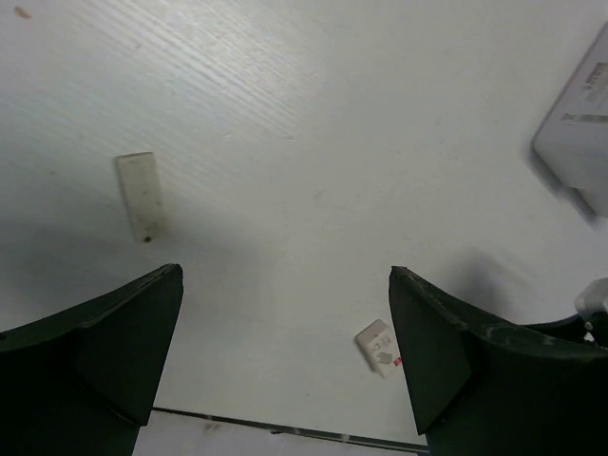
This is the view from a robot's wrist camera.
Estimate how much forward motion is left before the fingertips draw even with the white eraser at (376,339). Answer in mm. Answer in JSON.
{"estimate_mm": 59}
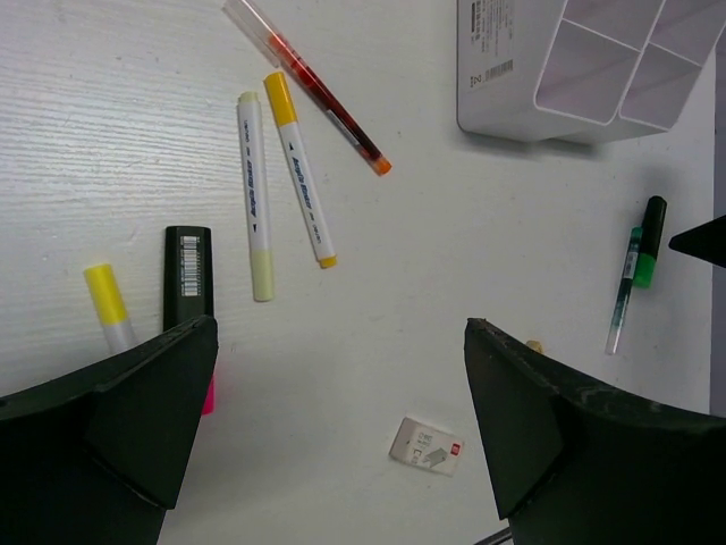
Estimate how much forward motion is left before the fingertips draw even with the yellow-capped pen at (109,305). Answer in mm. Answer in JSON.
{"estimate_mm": 49}
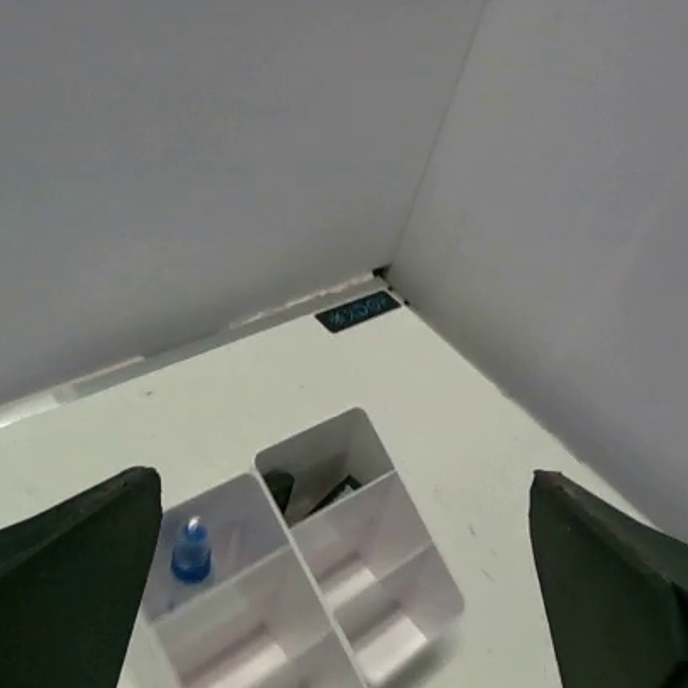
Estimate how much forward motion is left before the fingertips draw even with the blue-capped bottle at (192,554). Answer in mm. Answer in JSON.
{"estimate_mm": 90}
